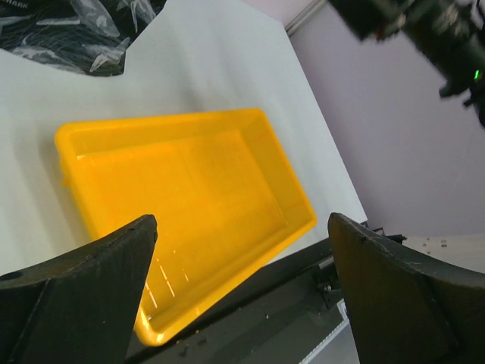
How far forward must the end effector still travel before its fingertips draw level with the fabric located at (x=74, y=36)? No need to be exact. About 13 inches.
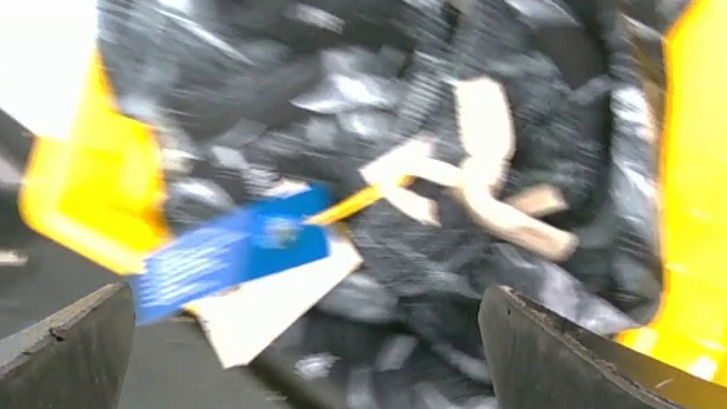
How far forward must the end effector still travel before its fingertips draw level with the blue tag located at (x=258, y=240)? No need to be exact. About 3 inches.
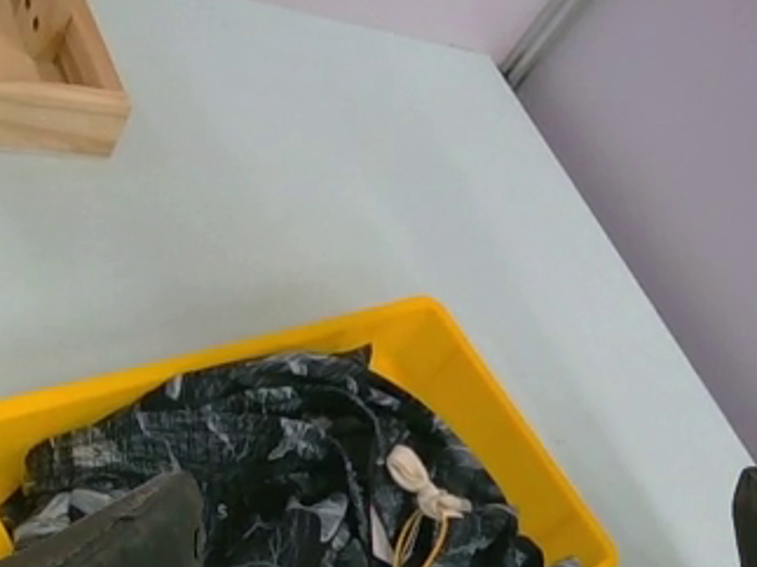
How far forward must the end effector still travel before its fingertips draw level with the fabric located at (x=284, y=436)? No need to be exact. About 9 inches.
